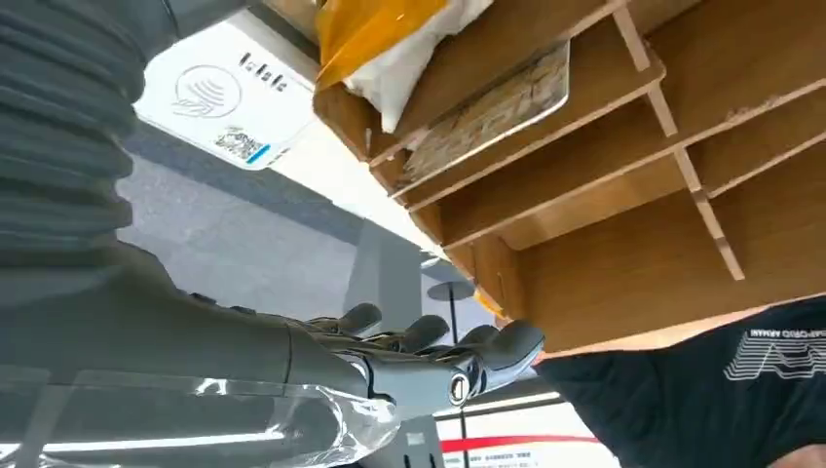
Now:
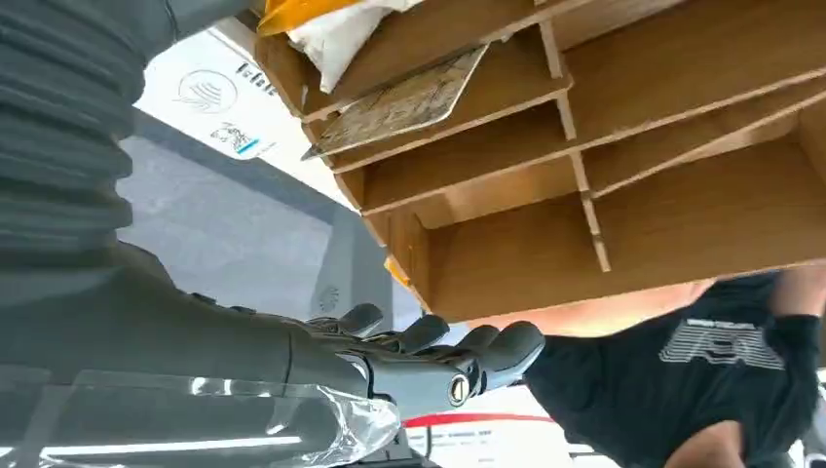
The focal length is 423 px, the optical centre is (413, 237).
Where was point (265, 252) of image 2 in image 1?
[292, 276]
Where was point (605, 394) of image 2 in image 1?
[664, 417]
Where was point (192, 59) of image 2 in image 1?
[187, 52]
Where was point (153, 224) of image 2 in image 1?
[182, 253]
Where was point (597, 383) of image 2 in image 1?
[654, 405]
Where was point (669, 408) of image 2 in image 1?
[741, 431]
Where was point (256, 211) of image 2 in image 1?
[282, 235]
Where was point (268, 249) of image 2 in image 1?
[295, 273]
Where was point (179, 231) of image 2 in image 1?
[208, 259]
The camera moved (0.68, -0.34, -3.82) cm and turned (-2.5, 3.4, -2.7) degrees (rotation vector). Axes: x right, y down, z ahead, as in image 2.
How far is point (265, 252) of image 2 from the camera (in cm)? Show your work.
In image 1: (292, 276)
Lens distortion: small
Without the rotation = (292, 276) rotated by (2.5, -3.4, 2.7) degrees = (263, 252)
Disparity in x = 263 - 265 = -2 px, too small to triangulate
Depth by eye ≈ 235.3 cm
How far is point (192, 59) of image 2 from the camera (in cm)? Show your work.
In image 1: (187, 52)
Lens distortion: small
Without the rotation = (187, 52) rotated by (2.5, -3.4, 2.7) degrees = (158, 11)
Disparity in y = 11 - 59 = -48 px
Pixels from centre = 11 - 237 = -226 px
Depth = (focal length * move down - pixels from centre * move ahead) / disparity = (423 * (-0.34) - (-226) * (-3.82)) / (-48) = (-143.82 - 863.32) / (-48) = -1007.14 / (-48) = 21.0 cm
